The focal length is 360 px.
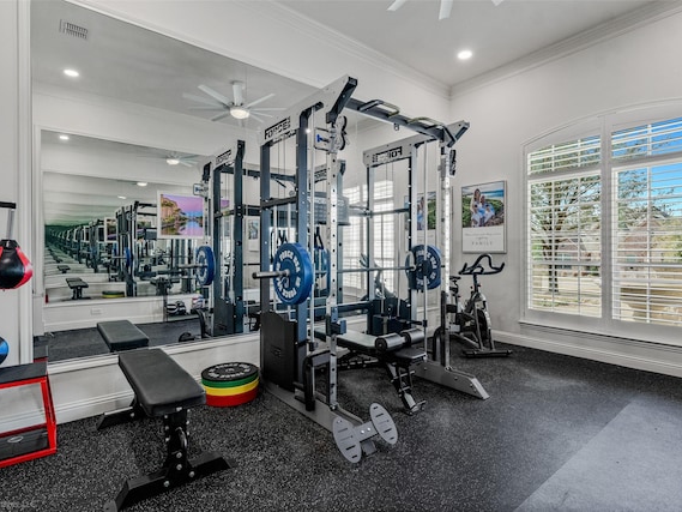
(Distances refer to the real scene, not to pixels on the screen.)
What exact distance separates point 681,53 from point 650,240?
5.88 feet

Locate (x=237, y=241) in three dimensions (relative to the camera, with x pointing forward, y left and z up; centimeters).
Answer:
(346, 99, 14)

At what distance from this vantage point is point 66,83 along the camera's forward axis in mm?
2572

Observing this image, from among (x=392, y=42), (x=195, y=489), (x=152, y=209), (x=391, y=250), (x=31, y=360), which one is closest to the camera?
(x=195, y=489)

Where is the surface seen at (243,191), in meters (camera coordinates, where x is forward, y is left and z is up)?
(3.53, 0.95, 0.63)

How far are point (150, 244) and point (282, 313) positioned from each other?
124cm

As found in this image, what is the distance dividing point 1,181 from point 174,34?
170cm

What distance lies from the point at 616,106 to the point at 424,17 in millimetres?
2244

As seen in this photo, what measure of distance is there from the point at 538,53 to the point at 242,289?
14.7 ft

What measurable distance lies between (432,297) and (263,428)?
3.47 meters

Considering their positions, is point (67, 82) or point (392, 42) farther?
point (392, 42)

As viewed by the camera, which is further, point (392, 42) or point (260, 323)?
point (392, 42)

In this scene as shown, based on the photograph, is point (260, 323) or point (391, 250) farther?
point (391, 250)

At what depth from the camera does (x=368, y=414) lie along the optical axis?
2.72 meters

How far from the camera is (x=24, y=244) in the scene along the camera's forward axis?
236 centimetres

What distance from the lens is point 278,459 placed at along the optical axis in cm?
207

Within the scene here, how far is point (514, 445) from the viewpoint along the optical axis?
2.26 meters

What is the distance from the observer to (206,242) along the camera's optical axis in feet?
11.1

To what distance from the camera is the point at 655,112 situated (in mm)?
3648

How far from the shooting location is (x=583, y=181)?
13.6ft

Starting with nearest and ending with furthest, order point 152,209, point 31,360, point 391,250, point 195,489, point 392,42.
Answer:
point 195,489 → point 31,360 → point 152,209 → point 392,42 → point 391,250

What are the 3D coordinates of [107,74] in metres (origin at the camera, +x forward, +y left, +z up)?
(2.76, 1.80, 1.39)

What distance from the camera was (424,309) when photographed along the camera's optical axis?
3177mm
